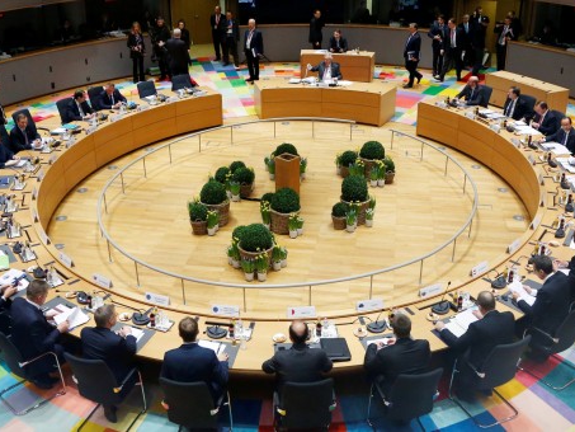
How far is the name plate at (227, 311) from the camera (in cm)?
790.6
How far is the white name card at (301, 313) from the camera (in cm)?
787.1
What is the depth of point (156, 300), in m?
8.133
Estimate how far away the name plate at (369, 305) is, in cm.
798.4
